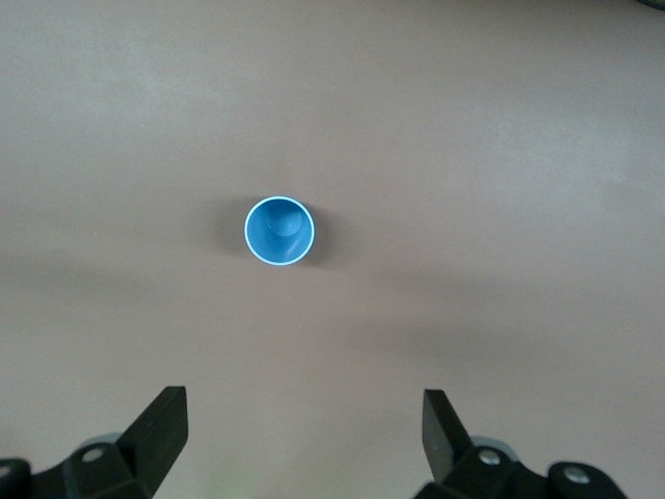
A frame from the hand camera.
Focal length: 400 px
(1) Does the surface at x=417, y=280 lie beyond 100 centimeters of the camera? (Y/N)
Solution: N
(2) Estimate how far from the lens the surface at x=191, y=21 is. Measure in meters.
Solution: 0.497 meters, roughly.
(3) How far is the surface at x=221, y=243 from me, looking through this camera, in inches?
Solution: Close to 22.0 inches.
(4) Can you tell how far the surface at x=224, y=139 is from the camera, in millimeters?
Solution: 529 millimeters from the camera.
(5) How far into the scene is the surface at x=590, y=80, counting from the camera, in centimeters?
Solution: Close to 54.0 centimeters.
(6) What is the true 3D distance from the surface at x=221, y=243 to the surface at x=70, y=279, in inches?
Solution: About 8.6 inches, straight-line.
